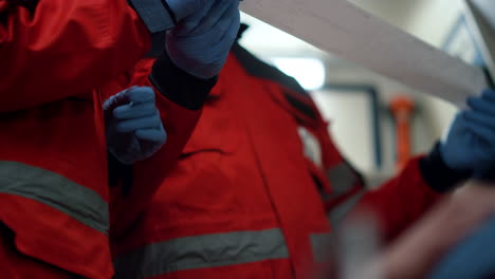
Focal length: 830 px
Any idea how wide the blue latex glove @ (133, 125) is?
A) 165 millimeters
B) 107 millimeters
B
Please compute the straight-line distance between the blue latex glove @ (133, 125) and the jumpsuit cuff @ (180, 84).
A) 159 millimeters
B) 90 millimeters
B
